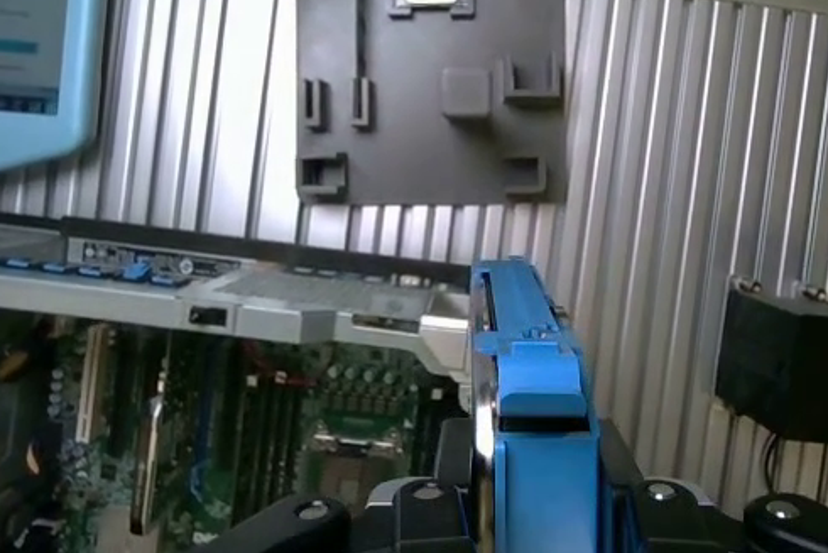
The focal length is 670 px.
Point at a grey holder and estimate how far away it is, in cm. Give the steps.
Position in the image: (431, 22)
Opposite edges: (299, 63), (563, 63)
Span in pixels = 563 − 299 = 264 px
Physical span ≈ 20.1 cm
Depth = focal length × physical span / span in pixels = 670 × 20.1 / 264 = 51.0 cm
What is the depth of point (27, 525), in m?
0.49
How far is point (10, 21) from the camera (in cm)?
48.0
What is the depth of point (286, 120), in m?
0.52
